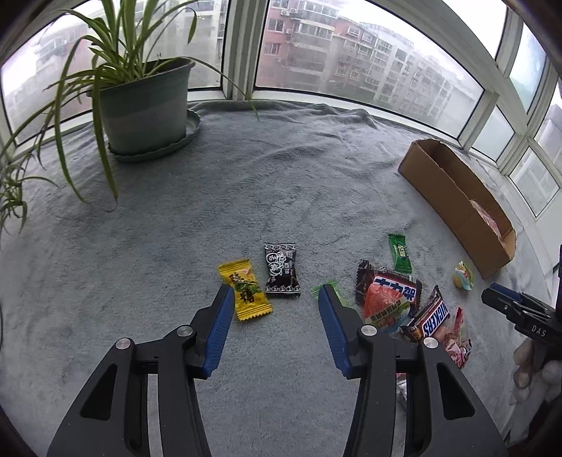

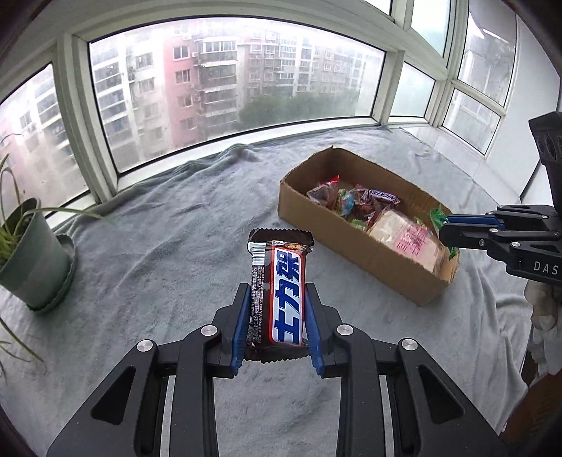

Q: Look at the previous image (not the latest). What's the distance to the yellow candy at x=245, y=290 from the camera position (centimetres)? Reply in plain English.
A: Relative to the camera, the yellow candy at x=245, y=290 sits at a depth of 16.0cm.
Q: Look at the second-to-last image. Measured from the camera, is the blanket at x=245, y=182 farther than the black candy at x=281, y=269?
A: yep
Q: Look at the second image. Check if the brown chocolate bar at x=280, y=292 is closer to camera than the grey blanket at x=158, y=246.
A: yep
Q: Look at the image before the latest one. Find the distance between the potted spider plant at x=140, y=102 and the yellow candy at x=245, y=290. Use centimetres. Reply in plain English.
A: The vector from the potted spider plant at x=140, y=102 to the yellow candy at x=245, y=290 has a length of 22.7cm.
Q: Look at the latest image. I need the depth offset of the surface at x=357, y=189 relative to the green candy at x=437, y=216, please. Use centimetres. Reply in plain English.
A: The range offset of the surface at x=357, y=189 beyond the green candy at x=437, y=216 is 18.0cm.
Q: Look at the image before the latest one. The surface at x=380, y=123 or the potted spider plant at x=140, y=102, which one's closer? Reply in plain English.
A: Between the potted spider plant at x=140, y=102 and the surface at x=380, y=123, the one more in the foreground is the potted spider plant at x=140, y=102.
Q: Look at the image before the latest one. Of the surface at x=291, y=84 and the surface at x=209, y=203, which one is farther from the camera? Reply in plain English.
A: Out of the surface at x=209, y=203 and the surface at x=291, y=84, the one further from the camera is the surface at x=291, y=84.
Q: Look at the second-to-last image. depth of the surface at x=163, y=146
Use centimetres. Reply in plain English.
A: From the lens, the surface at x=163, y=146 is about 24.0cm away.
